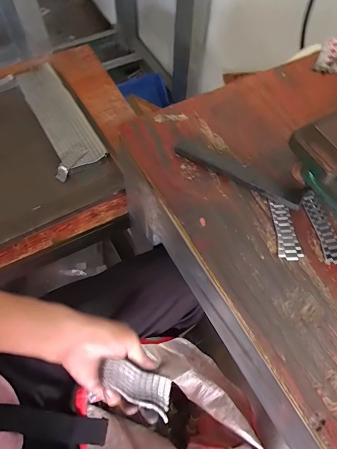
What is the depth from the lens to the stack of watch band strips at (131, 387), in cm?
36.5
